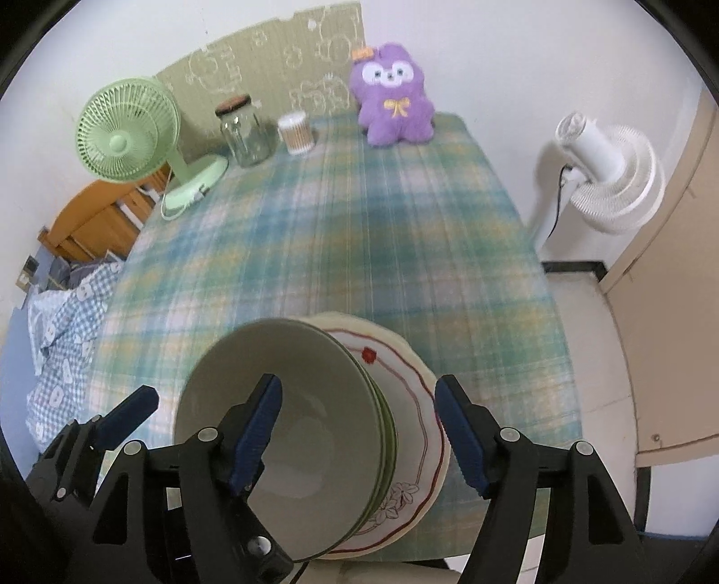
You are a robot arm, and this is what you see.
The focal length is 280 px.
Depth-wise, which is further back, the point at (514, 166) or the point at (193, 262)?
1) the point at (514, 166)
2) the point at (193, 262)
1
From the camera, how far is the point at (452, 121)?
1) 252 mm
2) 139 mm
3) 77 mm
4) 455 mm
4
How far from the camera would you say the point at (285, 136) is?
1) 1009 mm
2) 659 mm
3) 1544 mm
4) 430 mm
4
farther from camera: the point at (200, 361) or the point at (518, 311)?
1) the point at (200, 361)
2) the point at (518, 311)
2
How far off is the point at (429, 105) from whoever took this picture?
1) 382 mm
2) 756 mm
1
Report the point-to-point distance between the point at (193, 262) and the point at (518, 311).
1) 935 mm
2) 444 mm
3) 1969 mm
2
